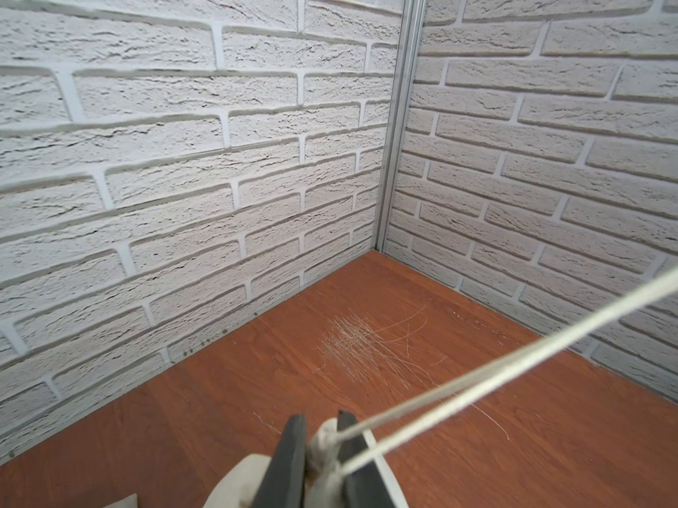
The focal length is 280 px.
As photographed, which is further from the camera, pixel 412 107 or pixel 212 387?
pixel 412 107

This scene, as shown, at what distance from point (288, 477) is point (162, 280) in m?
0.446

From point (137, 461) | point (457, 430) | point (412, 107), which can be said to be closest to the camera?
point (137, 461)

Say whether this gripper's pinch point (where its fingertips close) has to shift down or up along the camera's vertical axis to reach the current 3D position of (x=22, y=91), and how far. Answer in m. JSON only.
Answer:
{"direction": "up", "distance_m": 0.198}

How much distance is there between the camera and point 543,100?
1.658ft

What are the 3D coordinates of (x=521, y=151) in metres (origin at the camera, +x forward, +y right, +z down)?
(0.549, 0.331, -0.175)

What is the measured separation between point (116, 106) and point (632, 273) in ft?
2.568

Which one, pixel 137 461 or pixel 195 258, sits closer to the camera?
pixel 137 461

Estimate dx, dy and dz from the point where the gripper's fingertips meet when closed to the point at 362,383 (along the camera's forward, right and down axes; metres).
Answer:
(0.366, 0.043, 0.144)

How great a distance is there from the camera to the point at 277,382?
44.7 cm

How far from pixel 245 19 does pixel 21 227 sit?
35.8 centimetres

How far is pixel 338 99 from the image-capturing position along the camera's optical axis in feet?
1.851

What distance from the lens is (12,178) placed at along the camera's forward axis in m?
0.270

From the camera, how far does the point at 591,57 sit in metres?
0.454

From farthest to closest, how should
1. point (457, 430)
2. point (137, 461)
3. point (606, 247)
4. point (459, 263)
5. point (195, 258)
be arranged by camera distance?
point (459, 263) > point (606, 247) > point (195, 258) > point (457, 430) > point (137, 461)

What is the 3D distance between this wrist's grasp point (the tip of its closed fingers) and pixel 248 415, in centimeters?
37.3

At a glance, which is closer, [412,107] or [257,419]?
[257,419]

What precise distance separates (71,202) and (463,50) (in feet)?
2.188

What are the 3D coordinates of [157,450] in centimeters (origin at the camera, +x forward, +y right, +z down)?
(35.5, -24.0, 24.4)

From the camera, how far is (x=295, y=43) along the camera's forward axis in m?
0.453

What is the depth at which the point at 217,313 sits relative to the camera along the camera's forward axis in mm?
523

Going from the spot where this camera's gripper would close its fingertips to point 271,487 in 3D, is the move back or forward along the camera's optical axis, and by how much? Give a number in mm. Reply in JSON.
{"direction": "back", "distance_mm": 33}

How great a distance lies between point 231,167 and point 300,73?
0.189 m

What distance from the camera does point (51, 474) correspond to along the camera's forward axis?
0.323m

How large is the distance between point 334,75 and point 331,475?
23.03 inches

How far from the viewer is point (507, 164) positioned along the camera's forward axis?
0.569 metres

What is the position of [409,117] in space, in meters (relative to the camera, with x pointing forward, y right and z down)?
(0.670, 0.157, -0.290)
